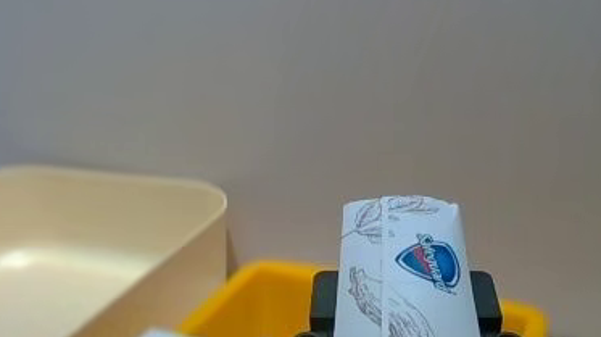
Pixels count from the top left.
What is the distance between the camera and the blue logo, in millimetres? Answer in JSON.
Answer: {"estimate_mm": 159}
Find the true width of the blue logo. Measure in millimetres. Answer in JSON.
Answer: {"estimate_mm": 14}
